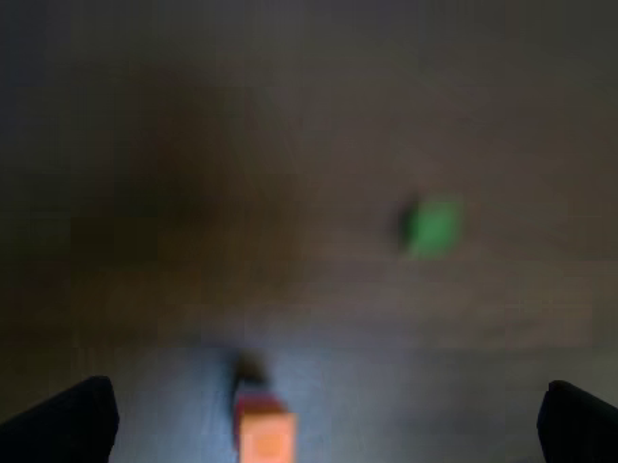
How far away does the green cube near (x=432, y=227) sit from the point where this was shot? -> Around 30.3 centimeters
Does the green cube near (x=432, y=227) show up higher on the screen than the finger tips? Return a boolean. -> True
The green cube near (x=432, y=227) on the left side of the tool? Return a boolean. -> False
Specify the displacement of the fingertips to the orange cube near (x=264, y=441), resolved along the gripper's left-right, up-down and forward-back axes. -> Left: 3.6 centimeters, then down: 12.0 centimeters, then forward: 8.7 centimeters
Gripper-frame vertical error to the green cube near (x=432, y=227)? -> Down: 5.0 centimeters
